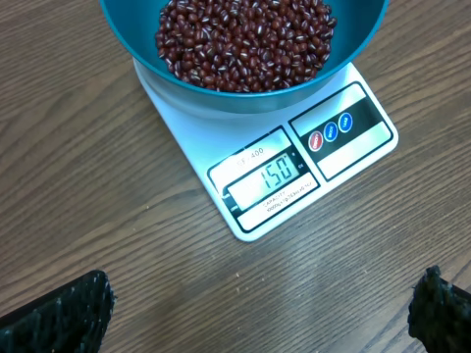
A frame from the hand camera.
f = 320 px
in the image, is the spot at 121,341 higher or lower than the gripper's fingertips The spot at 121,341 is lower in the image.
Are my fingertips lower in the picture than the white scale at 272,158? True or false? True.
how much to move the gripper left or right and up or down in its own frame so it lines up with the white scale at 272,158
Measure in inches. It's 0.1 in to the right and 0.8 in down.
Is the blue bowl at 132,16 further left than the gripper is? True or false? true
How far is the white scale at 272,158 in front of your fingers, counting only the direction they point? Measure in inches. 6.0 in ahead.
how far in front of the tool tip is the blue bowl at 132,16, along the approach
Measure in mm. 153 mm ahead.
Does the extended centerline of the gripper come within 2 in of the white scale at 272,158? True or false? true
